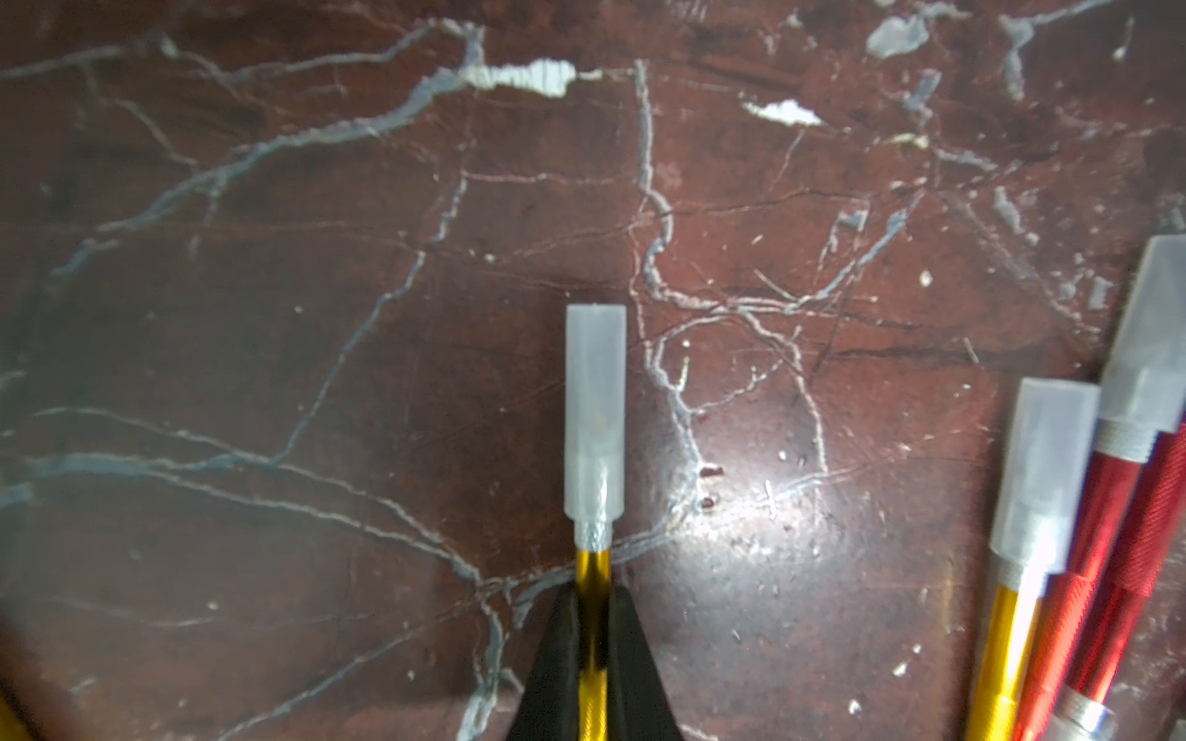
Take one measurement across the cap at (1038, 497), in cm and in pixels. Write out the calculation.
Real span ≈ 4.2 cm
Opposite edges: (1026, 569), (1060, 380)
Apparent span = sqrt((1060 - 1026)^2 + (569 - 380)^2) = 192 px
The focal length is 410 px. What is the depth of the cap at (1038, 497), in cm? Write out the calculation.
Depth = focal length * real span / apparent span = 410 * 4.2 / 192 = 9.0 cm
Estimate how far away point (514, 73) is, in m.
0.08
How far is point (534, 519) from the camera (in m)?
0.09
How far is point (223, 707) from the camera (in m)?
0.09
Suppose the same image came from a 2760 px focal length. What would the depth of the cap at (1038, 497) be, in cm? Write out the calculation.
Depth = focal length * real span / apparent span = 2760 * 4.2 / 192 = 60.4 cm
